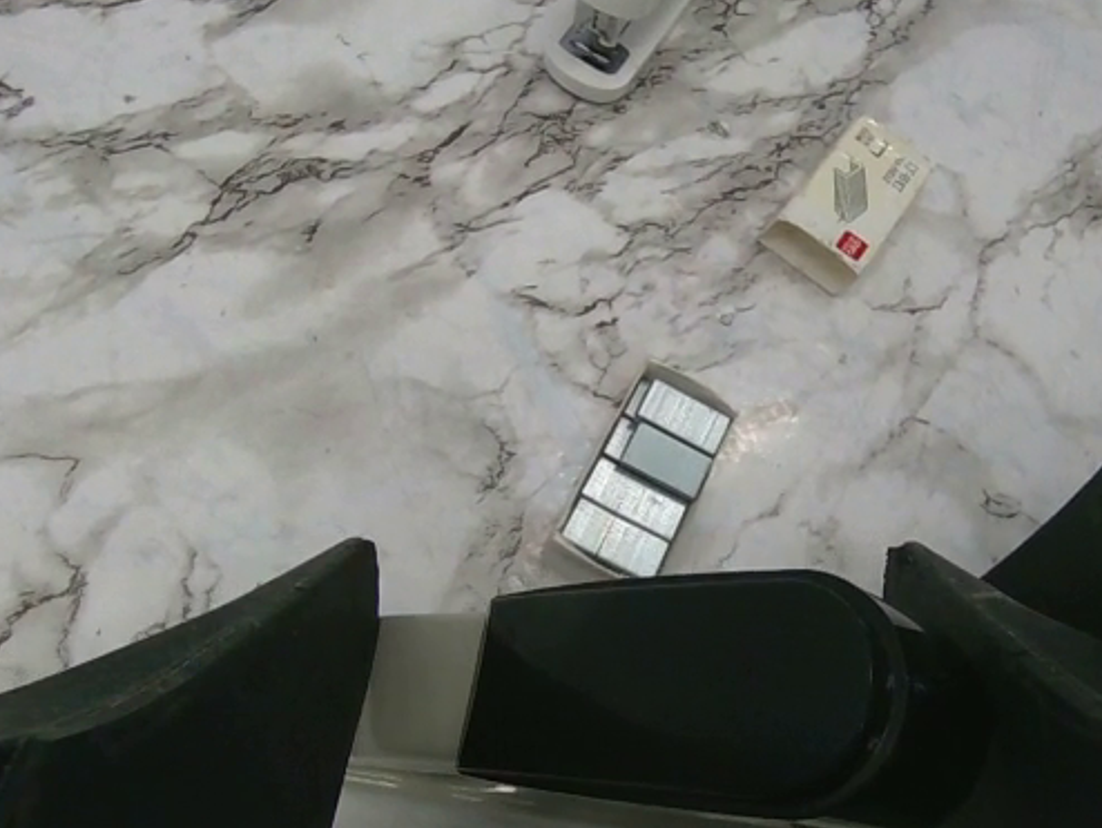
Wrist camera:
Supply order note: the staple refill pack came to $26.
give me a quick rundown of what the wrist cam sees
The camera looks down at a marbled white and grey surface, with black gripper parts along the bottom edge. An open tray of silvery staples sits near the middle, and a cream cardboard sleeve lies to the upper right. Part of a white device with a metal plate is cut off at the top.

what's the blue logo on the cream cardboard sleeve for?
The logo is red, not blue.

Verify: width of the small white staple box at column 848, row 199 > 4cm?
no

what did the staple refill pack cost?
The staple refill pack cost $26.

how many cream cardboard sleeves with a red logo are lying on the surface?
Just one.

